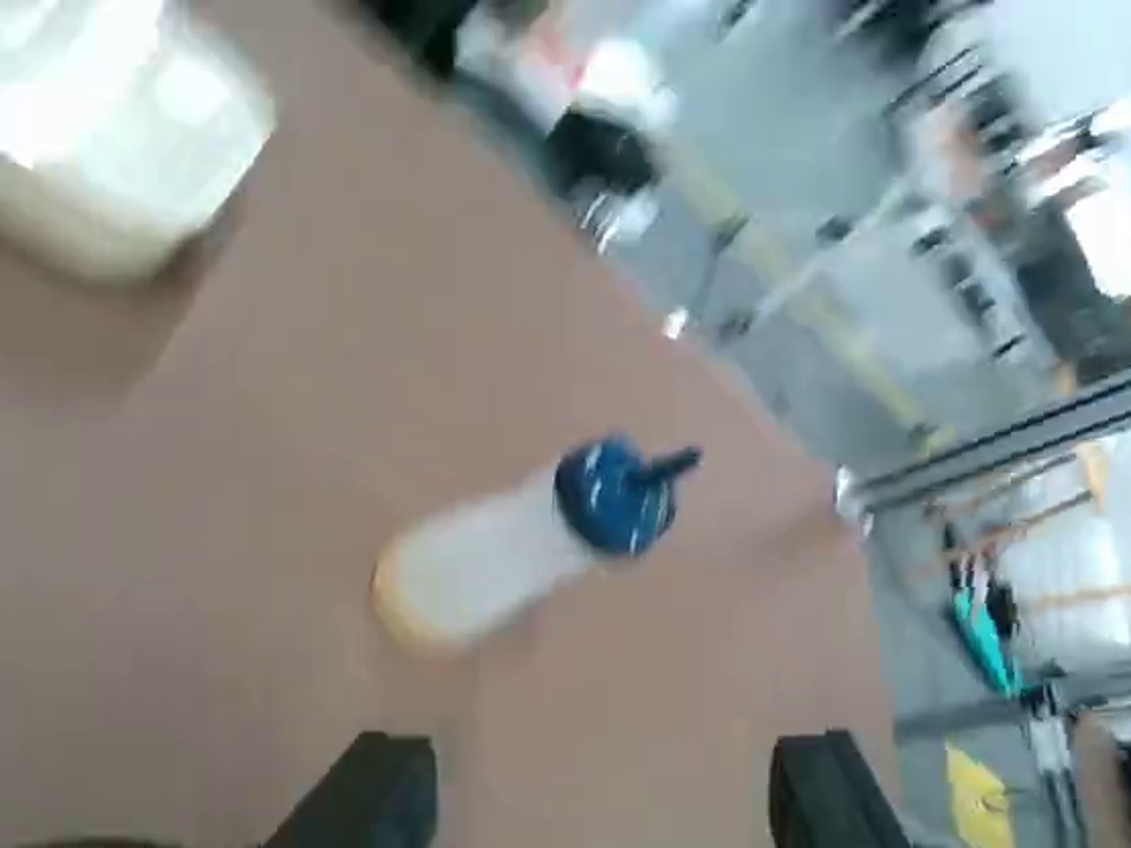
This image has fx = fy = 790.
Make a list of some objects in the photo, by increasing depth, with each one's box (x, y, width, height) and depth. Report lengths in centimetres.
clear plastic container: [0, 0, 273, 281]; 33.6 cm
teal object: [554, 436, 147, 120]; 33.8 cm
white bottle with blue cap: [373, 436, 328, 216]; 39.4 cm
teal object: [952, 589, 71, 108]; 311.8 cm

